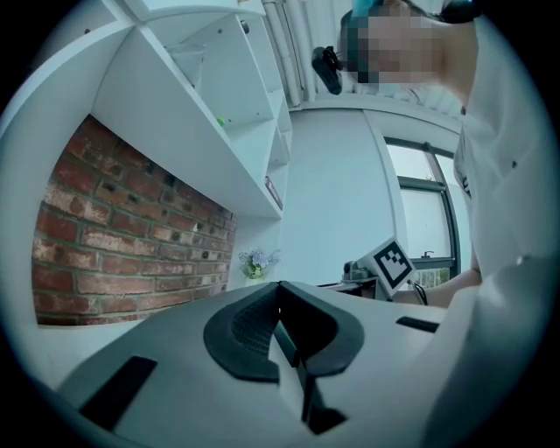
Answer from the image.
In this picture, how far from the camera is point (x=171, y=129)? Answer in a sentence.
In this image, the depth of point (x=171, y=129) is roughly 16.9 centimeters.
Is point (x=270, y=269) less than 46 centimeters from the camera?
no
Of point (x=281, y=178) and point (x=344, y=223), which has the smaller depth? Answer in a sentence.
Of the two, point (x=281, y=178) and point (x=344, y=223), the one nearest the camera is point (x=281, y=178).
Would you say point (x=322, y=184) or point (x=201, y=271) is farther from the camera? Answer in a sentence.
Seen from the camera, of point (x=322, y=184) and point (x=201, y=271) the further one is point (x=322, y=184).
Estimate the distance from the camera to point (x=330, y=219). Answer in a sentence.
The image puts point (x=330, y=219) at a depth of 87.5 centimeters.
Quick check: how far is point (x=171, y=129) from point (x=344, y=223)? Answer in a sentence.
Point (x=344, y=223) lies at a distance from point (x=171, y=129) of about 95.4 centimeters.
